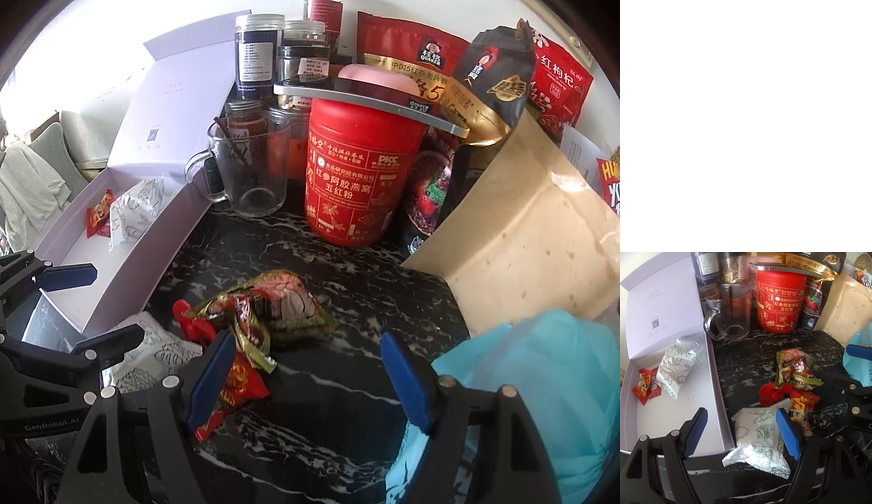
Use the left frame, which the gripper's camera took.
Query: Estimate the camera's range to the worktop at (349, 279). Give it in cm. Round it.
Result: 24
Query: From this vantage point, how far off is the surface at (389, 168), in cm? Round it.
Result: 17
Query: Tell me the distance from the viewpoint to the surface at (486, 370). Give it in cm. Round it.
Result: 9
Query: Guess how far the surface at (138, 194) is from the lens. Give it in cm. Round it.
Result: 21
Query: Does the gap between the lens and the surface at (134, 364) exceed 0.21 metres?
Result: no
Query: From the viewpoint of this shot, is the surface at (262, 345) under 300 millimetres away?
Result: yes
